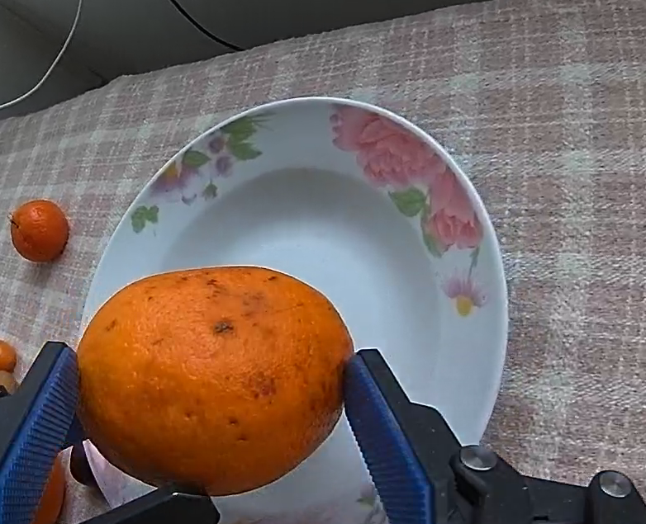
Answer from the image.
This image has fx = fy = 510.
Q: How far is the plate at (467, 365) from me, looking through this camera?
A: 13.8 cm
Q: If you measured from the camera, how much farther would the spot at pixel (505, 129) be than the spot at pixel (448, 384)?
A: 4.2 cm
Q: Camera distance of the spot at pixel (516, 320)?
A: 16.2 cm
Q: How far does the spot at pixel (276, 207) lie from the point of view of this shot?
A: 20.8 cm
